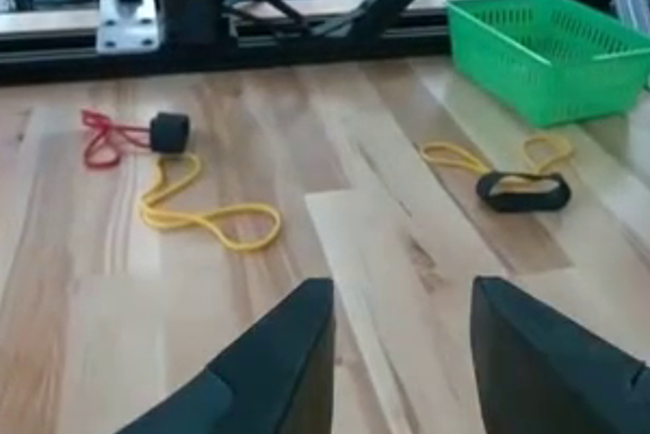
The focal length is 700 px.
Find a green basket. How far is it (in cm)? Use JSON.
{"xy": [542, 33], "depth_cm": 63.3}
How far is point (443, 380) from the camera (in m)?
0.311
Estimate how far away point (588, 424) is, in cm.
6.7
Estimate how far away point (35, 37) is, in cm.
59.8
